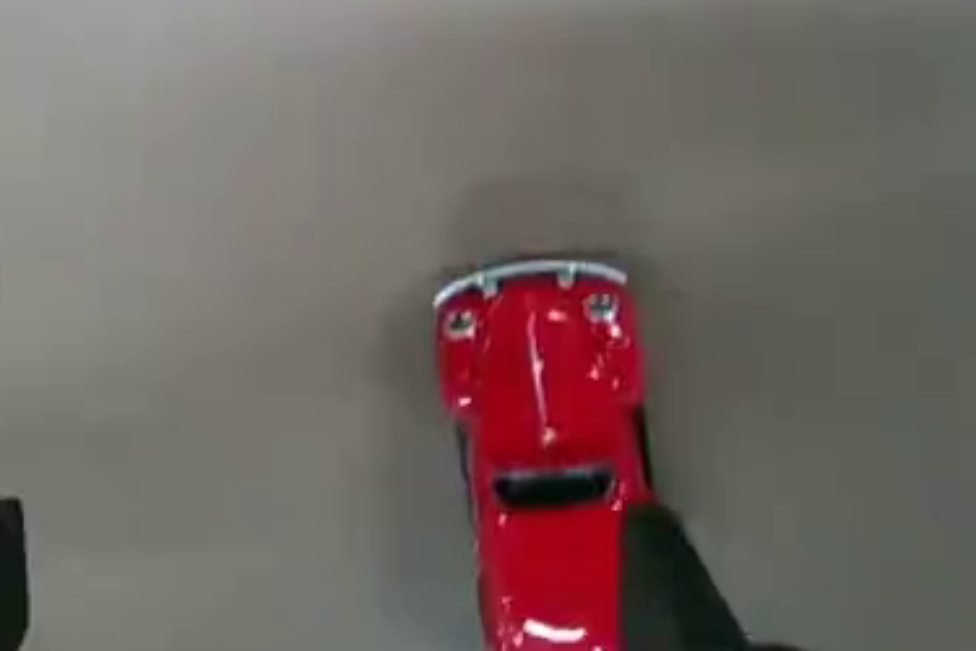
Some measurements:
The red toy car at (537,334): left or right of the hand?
right

